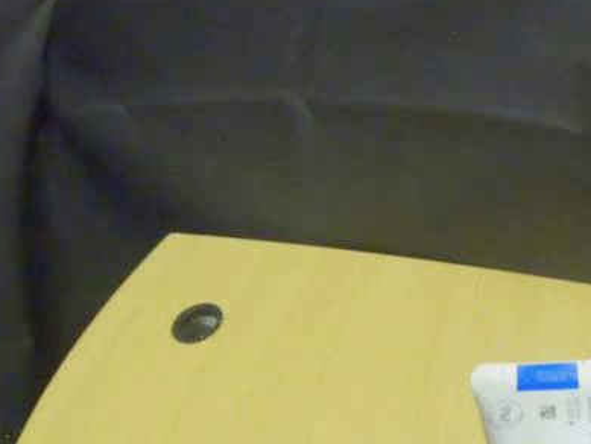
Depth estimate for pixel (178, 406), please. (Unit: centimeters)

43.2

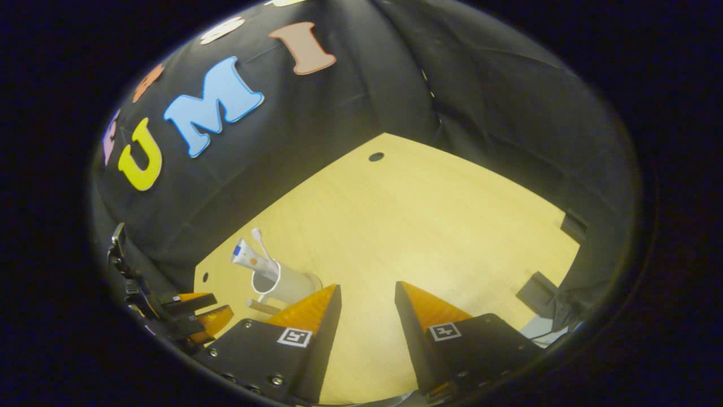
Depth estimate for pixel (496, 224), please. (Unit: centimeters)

27.7

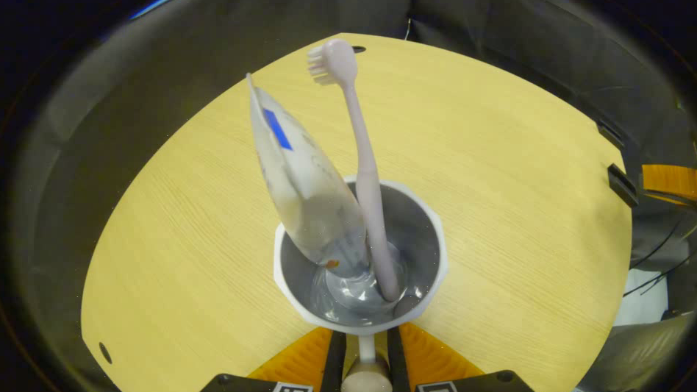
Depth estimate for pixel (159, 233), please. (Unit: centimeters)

26.5

